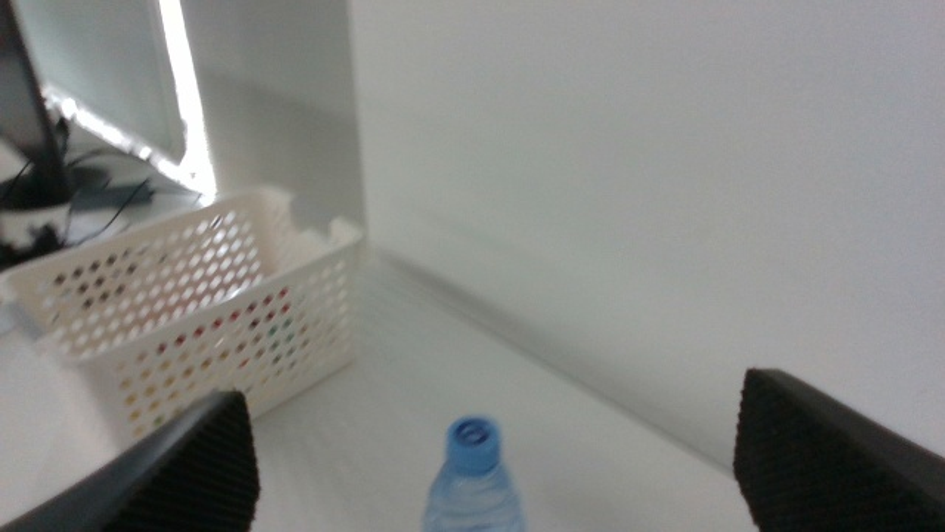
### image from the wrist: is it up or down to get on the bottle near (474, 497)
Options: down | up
down

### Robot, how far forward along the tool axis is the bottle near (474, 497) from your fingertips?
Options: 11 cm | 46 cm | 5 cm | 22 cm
22 cm

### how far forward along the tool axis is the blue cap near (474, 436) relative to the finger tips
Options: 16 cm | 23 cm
23 cm

